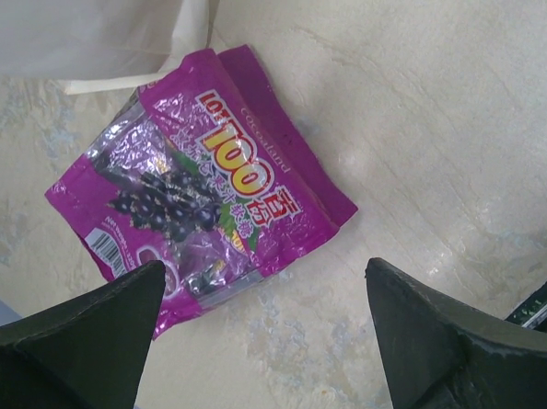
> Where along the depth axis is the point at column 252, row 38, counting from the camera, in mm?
231 millimeters from the camera.
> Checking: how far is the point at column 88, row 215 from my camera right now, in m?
I'd say 0.245 meters.
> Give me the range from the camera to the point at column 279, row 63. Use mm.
About 230 millimeters.
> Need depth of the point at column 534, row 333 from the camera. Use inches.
2.8 inches or so.
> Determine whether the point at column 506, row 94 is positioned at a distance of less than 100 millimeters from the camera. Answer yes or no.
No
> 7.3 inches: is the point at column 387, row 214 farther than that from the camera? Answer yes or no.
Yes
